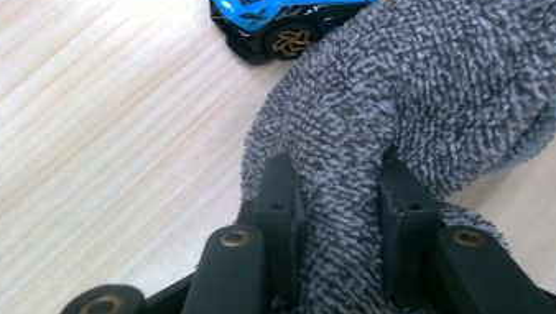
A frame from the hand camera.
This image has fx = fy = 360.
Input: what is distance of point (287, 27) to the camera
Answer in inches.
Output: Roughly 5.4 in from the viewpoint.
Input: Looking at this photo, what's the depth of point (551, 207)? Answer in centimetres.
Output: I'd estimate 12.4 cm.
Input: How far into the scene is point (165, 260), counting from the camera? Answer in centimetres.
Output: It's 13.2 cm away.
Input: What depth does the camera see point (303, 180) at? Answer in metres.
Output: 0.081 m or so.
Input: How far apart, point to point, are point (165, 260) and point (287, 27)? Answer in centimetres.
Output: 9.9 cm
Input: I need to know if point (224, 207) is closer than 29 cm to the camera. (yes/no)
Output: Yes.
